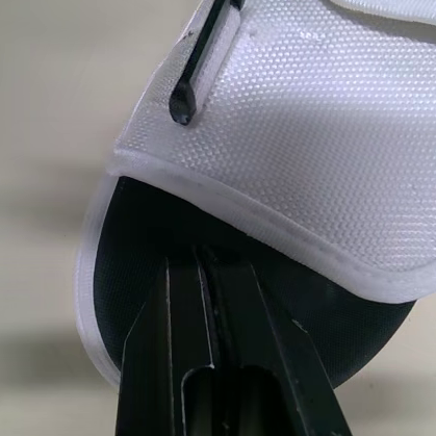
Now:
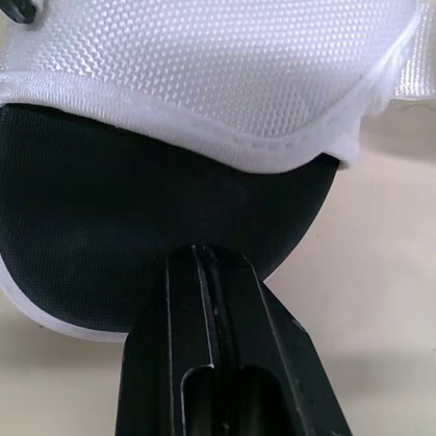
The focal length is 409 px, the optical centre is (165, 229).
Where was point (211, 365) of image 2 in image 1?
on the gripper
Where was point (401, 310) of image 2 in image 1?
out of view
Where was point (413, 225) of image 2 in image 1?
out of view
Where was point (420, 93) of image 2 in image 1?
out of view
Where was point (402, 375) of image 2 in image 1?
out of view
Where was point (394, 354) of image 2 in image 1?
out of view
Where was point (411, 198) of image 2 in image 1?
out of view
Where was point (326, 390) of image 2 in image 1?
on the gripper
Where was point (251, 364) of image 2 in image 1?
on the gripper
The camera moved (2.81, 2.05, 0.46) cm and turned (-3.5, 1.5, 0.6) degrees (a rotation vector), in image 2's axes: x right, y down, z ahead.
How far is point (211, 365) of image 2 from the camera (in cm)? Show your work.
Same point in image 1: it moves with the camera, so can't triangulate
Depth ≈ 6.0 cm
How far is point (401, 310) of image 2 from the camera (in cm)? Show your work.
Same point in image 1: out of view, so can't triangulate
Depth ≈ 12.8 cm
